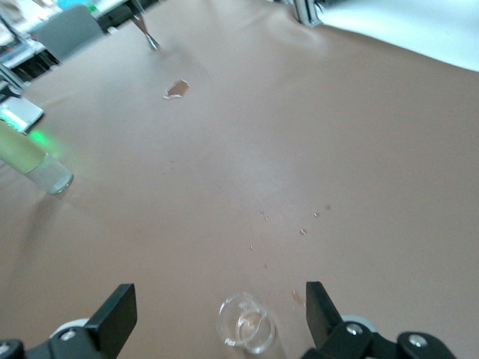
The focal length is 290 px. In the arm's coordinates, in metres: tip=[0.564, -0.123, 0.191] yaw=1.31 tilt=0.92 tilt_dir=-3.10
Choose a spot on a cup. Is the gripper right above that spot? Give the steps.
Cup: at (245, 325)
Where the gripper would land: (301, 358)
Error right in the picture ≈ -0.063 m
Error up in the picture ≈ 0.040 m
Picture right, in the arm's axes = (cos(yaw), sin(yaw)) = (cos(1.31), sin(1.31)) = (0.258, 0.966)
Picture up, in the arm's axes = (-sin(yaw), cos(yaw)) = (-0.966, 0.258)
Move = error right × picture right + error up × picture up = -0.063 × (0.258, 0.966) + 0.040 × (-0.966, 0.258) = (-0.055, -0.051) m
Goal = tip + move = (0.564, -0.123) + (-0.055, -0.051) = (0.509, -0.174) m
Length of the move = √((-0.055)² + (-0.051)²) = 0.075 m
Lined up (within 0.02 m)? 0.075 ≥ 0.02, so no
